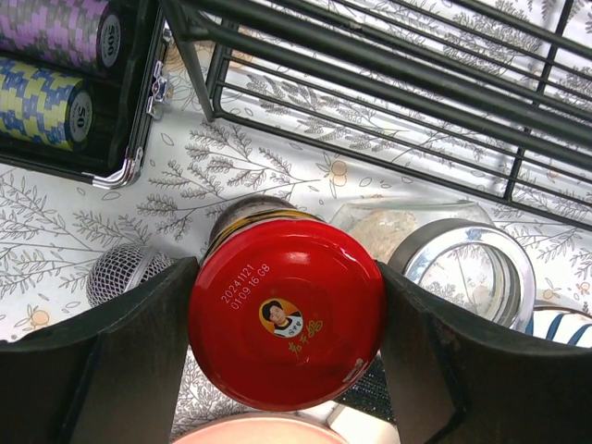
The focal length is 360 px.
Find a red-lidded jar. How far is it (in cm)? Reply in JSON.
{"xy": [289, 302], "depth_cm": 11.1}
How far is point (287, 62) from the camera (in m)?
0.101
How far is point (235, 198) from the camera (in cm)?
24.2
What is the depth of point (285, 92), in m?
0.237
